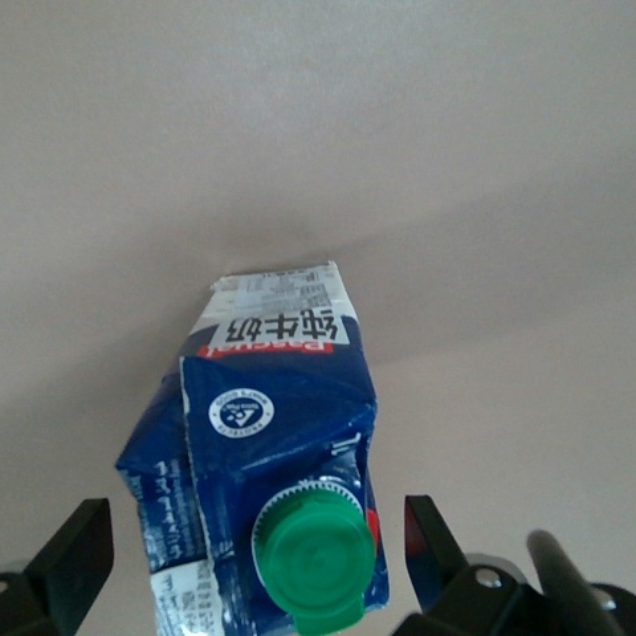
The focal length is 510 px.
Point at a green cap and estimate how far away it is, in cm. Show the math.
Location: (313, 543)
Opposite edges: (261, 579), (373, 541)
Size in the image = sqrt((373 - 261)^2 + (579 - 541)^2) = 118 px
Actual size: about 3.0 cm
Depth = focal length * actual size / size in the image = 510 * 3.0 / 118 = 13.0 cm
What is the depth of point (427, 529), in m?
0.127
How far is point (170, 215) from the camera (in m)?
0.302
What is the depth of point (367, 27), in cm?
27.5
